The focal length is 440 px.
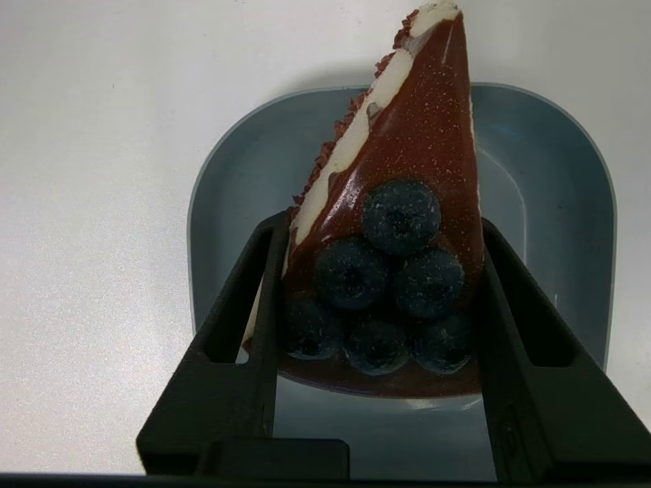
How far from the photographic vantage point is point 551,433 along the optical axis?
0.841ft

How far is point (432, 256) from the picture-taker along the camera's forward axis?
1.175ft

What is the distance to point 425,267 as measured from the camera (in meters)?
0.358

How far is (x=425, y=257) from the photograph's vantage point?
0.360 meters

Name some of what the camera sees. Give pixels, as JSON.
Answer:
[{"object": "blue-grey rounded-square dish", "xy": [559, 204]}]

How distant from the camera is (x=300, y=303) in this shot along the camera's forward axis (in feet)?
1.276

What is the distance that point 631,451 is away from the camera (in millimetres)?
252

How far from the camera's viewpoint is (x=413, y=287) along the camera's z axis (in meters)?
0.360
